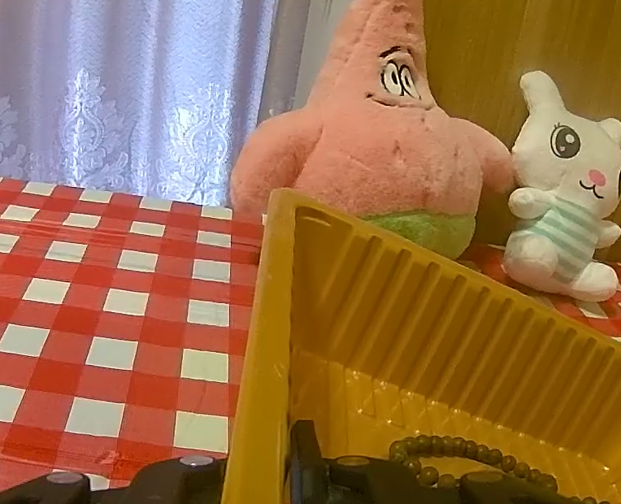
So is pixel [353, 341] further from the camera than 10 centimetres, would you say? yes
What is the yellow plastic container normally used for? Holding or storing things
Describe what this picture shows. A yellow plastic bin with a string of dark beads in it stands on a red and white checked tablecloth, with a pink starfish plush and a white bunny plush behind it and a pale curtain in the background.
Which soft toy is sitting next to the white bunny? The pink starfish plush is next to the white bunny.
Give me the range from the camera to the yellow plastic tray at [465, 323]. about 29.0 centimetres
